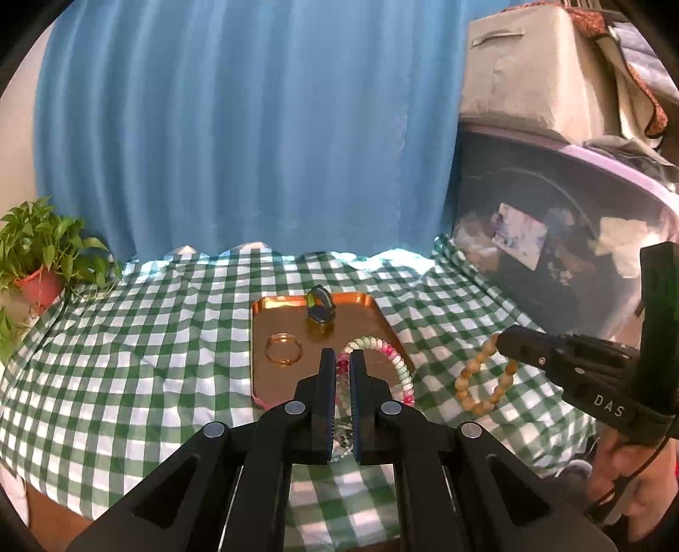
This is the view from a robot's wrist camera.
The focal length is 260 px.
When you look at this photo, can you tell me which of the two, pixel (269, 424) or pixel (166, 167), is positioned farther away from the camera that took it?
pixel (166, 167)
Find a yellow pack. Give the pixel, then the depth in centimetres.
no yellow pack in view
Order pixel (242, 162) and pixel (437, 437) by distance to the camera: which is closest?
pixel (437, 437)
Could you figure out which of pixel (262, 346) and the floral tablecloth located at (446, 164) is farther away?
no floral tablecloth visible
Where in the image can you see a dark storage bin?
(551, 221)
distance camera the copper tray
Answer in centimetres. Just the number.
50.4
